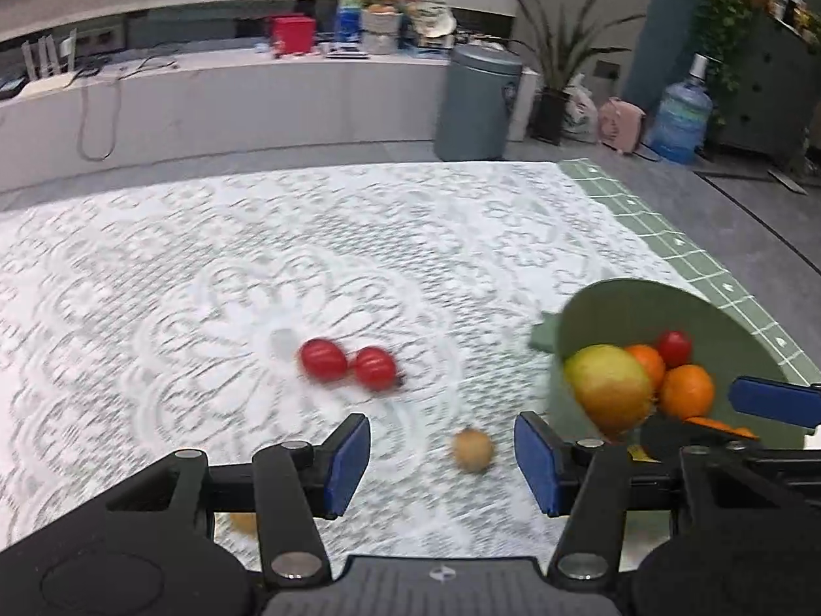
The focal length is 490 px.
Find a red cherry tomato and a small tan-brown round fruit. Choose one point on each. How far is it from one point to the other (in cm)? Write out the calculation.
Red cherry tomato: pixel (324, 362), depth: about 32.2 cm
Small tan-brown round fruit: pixel (473, 447), depth: about 29.3 cm
Difference in the image plane: about 11.0 cm
Depth difference = 32.2 - 29.3 = 2.9 cm
Straight-line distance = sqrt(difference in the image plane^2 + depth difference^2) = sqrt(11.0^2 + 2.9^2) = 11.4 cm
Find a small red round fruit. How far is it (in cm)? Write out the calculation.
Position in the image: (375, 371)
Opposite edges: (367, 347), (382, 391)
Size in pixels = sqrt((382 - 367)^2 + (391 - 347)^2) = 46 px
Actual size: about 3.2 cm
Distance = focal length * actual size / size in pixels = 490 * 3.2 / 46 = 34.1 cm
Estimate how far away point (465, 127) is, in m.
1.558
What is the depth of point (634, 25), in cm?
200.6
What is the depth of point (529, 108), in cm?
185.1
